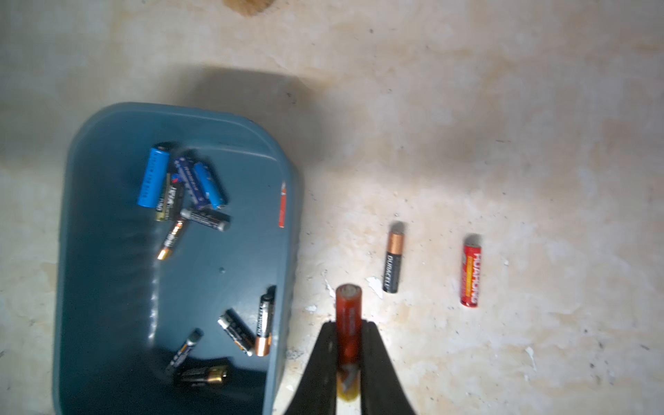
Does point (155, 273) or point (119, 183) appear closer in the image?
point (119, 183)

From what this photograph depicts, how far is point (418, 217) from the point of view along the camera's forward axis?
205mm

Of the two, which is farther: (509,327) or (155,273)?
(155,273)

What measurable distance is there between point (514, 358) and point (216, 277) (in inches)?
10.87

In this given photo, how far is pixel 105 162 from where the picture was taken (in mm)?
175

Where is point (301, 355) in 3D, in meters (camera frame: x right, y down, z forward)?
(-0.034, 0.133, 0.219)

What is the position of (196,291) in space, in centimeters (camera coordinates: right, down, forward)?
(-13.5, 7.8, 22.3)

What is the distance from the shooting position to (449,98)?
19.9 cm

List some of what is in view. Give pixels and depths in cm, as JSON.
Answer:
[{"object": "red battery", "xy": [348, 305], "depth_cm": 8.0}, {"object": "Duracell battery", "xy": [393, 261], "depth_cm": 19.5}]

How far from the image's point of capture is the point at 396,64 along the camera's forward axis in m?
0.201

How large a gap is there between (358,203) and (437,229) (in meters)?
0.072

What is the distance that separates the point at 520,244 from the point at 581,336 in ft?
0.290

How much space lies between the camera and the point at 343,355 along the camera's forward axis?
0.082 meters

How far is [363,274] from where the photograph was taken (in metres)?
0.211

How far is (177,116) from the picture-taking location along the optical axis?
0.512 feet

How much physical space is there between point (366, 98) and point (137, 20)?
23.1 cm

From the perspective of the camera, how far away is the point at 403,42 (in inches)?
7.88
